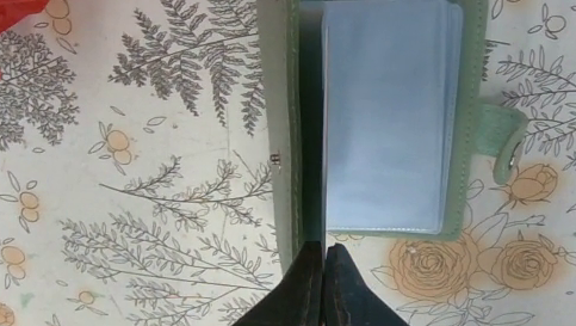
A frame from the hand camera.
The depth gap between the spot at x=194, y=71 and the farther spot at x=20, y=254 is 5.3 centimeters.
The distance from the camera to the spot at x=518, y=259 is 22.3 centimeters.
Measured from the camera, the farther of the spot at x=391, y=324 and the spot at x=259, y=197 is the spot at x=259, y=197.
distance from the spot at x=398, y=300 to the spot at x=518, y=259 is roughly 5.8 centimeters
